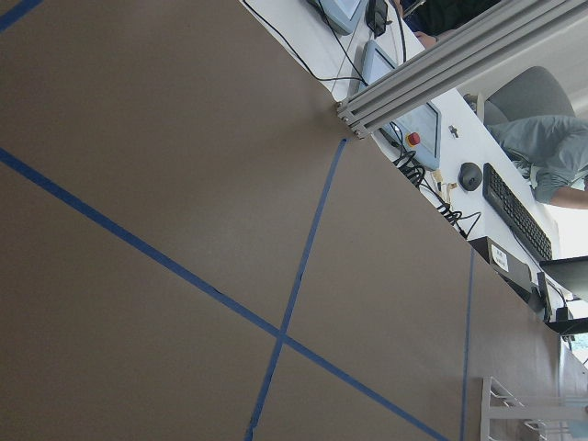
far object point (517,399) vs point (6,220): Point (517,399).
point (69,33) camera depth: 0.424 m.
depth to point (380,312): 0.627 m.
point (40,325) camera distance: 0.338 m.
Distance (point (517,399), point (380,312)): 0.419 m.
point (360,50) depth (from camera): 1.019 m.
